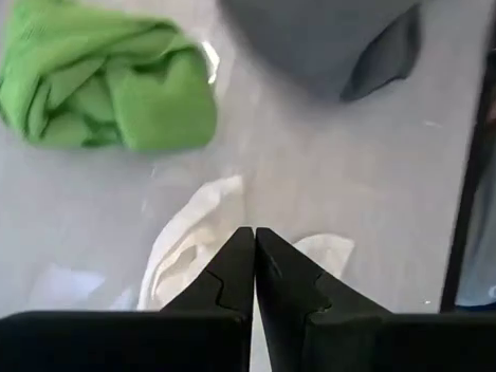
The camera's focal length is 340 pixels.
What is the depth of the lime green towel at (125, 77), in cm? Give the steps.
True size ≈ 15.1 cm
Opposite edges: (1, 65), (212, 86)
Size in pixels = sqrt((212 - 1)^2 + (86 - 65)^2) = 212 px
Depth = focal length * true size / size in pixels = 340 * 15.1 / 212 = 24.2 cm
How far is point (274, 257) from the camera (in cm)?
8.3
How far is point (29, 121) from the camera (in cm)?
23.1
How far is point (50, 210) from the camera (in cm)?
27.5
